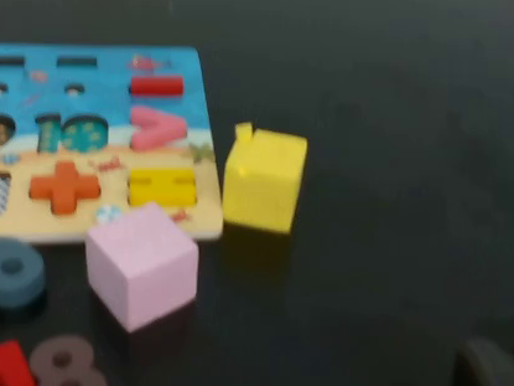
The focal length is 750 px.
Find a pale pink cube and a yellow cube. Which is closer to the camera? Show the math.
Pale pink cube: pixel (143, 262), depth ≈ 27.0 cm
Yellow cube: pixel (265, 179), depth ≈ 32.1 cm
Comparison: 27.0 < 32.1
Closer: pale pink cube
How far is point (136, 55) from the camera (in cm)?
44.9
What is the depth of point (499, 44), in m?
0.49
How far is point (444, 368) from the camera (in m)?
0.28
